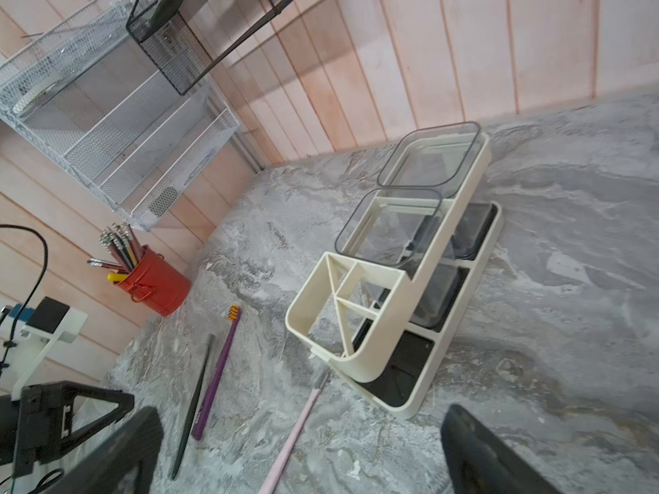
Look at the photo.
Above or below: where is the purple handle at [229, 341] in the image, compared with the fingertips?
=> above
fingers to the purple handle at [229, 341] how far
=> 15.3 inches
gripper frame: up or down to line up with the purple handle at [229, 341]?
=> down
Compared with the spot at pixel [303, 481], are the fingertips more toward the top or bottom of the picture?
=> top
